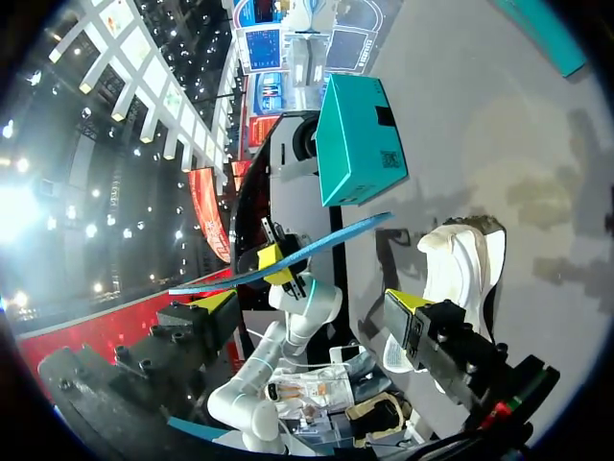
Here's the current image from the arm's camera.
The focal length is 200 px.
(1) farther from camera: the surface at x=226, y=99 or the surface at x=195, y=334?
Solution: The surface at x=226, y=99
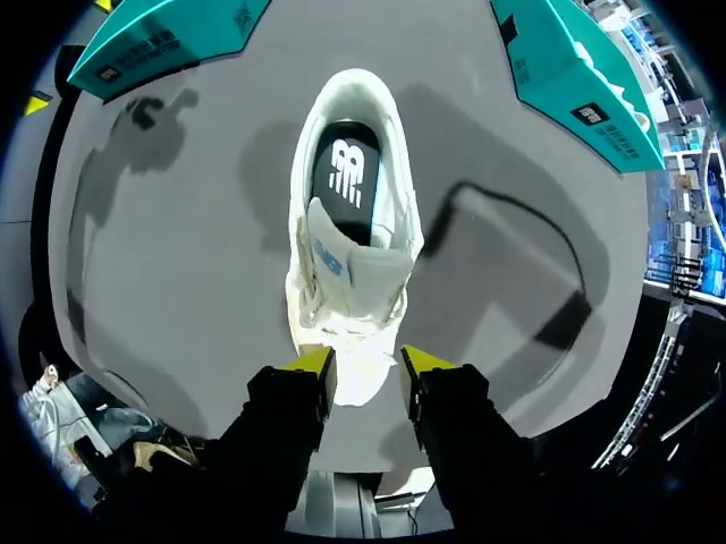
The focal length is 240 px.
(2) farther from camera: the surface at x=352, y=430 or the surface at x=262, y=105?
Solution: The surface at x=352, y=430
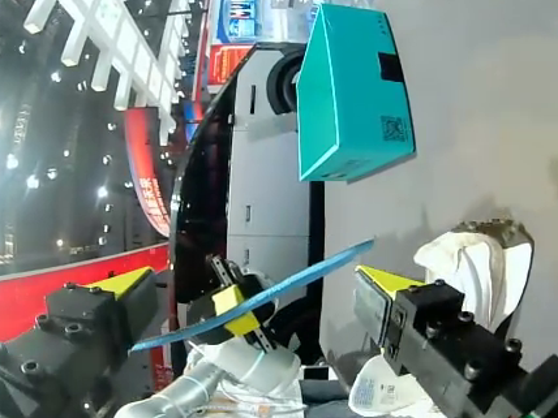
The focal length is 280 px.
(3) farther from camera: the surface at x=417, y=128 or the surface at x=167, y=29?
Solution: The surface at x=167, y=29
